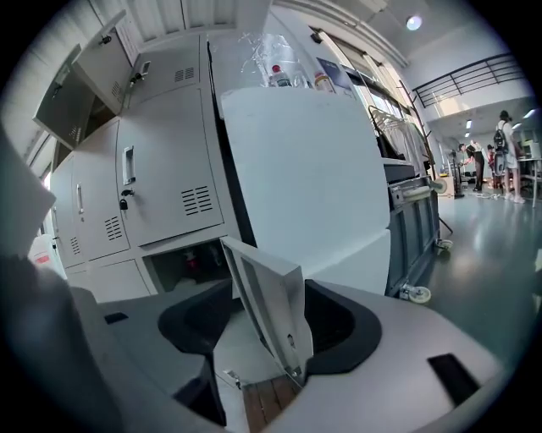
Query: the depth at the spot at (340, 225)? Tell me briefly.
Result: Approximately 0.335 metres.
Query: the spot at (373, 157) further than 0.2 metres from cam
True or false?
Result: true
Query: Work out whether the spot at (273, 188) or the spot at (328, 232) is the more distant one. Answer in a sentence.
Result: The farther one is the spot at (328, 232).
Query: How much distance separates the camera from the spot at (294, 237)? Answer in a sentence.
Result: I'd say 0.308 metres.
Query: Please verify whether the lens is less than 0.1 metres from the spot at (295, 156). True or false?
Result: false
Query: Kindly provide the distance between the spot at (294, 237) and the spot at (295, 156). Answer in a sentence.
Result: I get 0.195 metres.
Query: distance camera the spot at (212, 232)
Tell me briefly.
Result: Looks like 0.304 metres.
